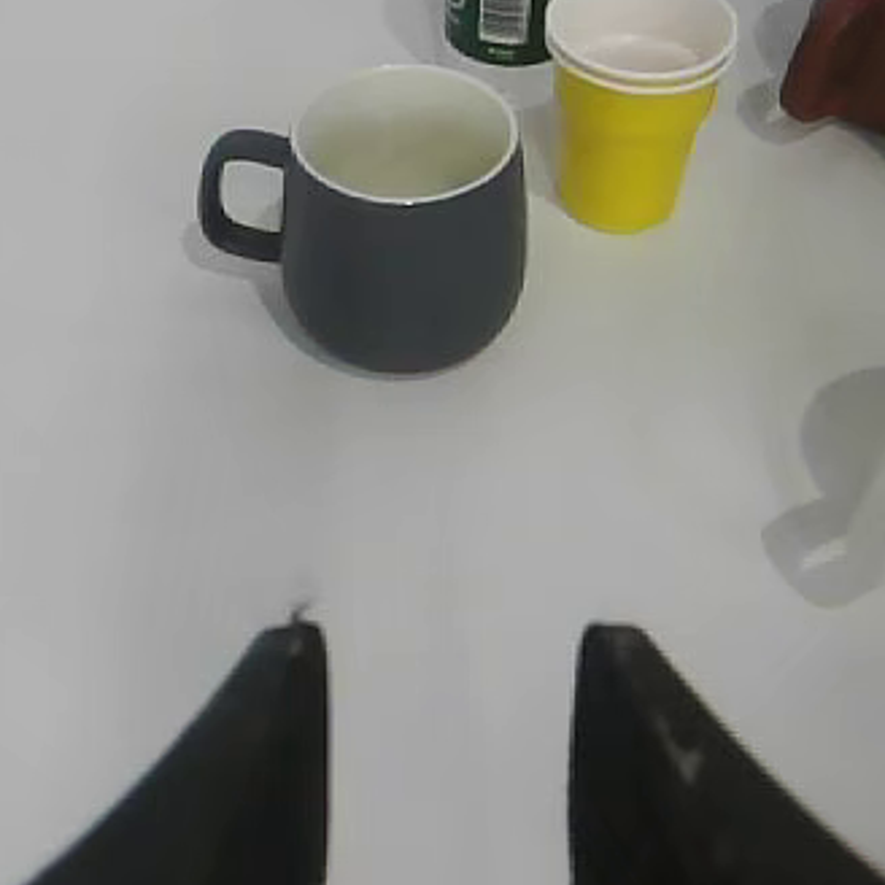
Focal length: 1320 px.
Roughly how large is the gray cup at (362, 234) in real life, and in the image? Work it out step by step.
Physical span ≈ 10.8 cm
Opposite edges: (362, 71), (362, 370)
Span in pixels = 370 − 71 = 299 px
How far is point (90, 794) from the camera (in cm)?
37.1
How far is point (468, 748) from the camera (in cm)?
38.3
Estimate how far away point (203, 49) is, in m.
0.632
